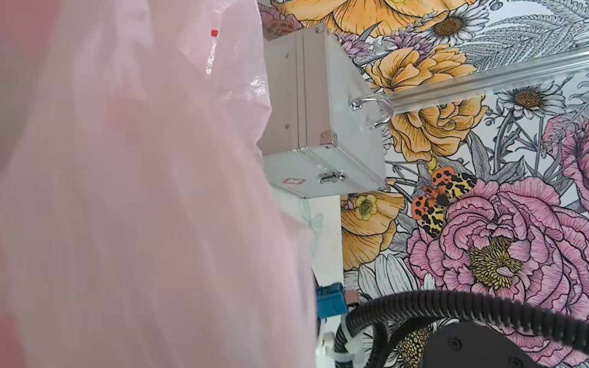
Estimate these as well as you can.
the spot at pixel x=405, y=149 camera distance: 0.919 m
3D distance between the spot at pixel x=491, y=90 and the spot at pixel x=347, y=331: 0.821 m
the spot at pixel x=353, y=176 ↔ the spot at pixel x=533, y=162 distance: 0.479 m
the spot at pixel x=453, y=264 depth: 0.820 m
